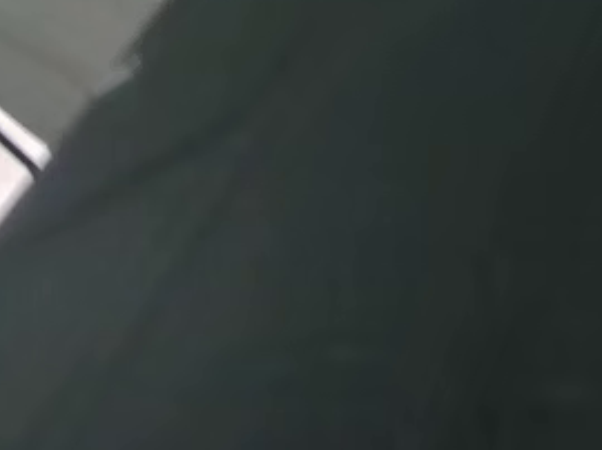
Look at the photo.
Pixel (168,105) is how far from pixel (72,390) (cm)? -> I get 24.1 cm.
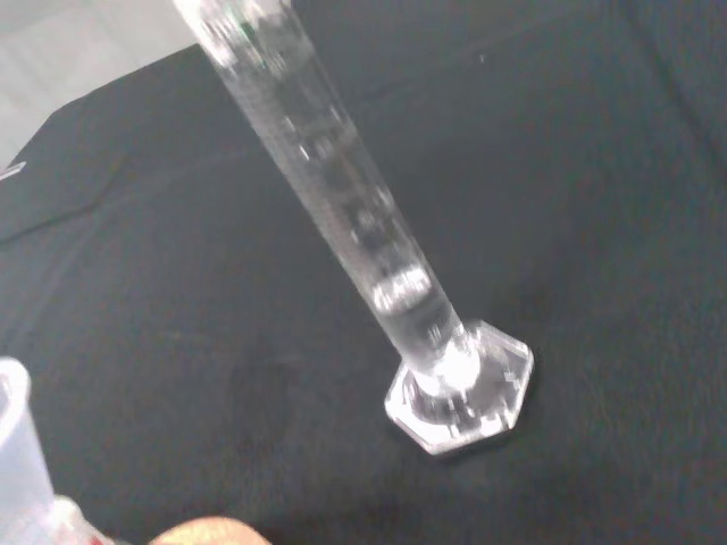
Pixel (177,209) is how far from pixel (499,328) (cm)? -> I get 31.4 cm.
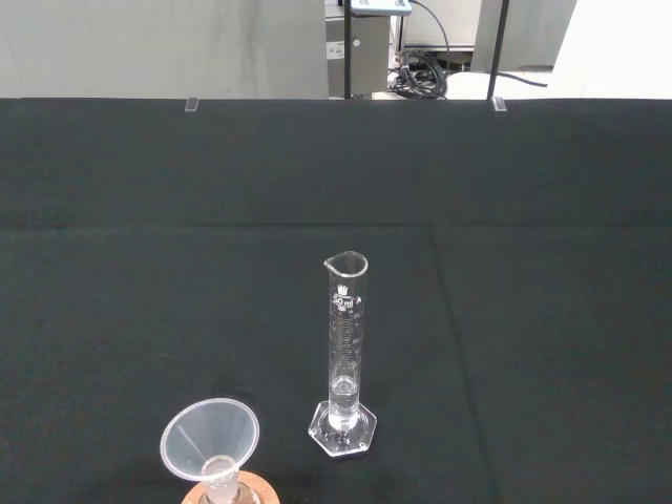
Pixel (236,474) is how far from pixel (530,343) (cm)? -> I get 34.6 cm.
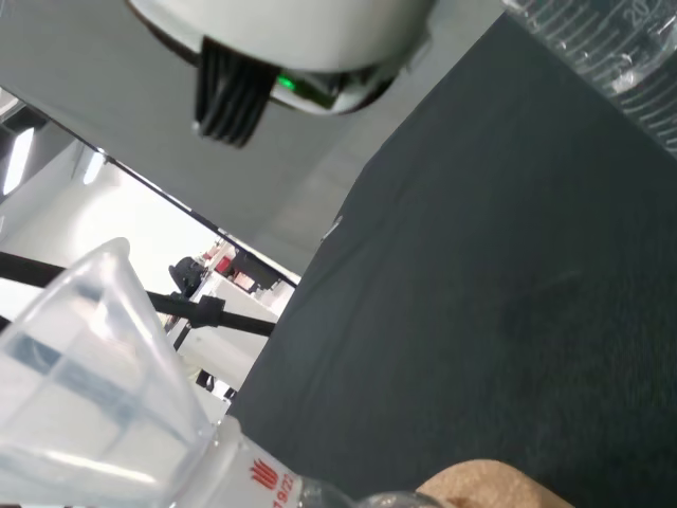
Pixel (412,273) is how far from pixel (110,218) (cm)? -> I get 543.3 cm.
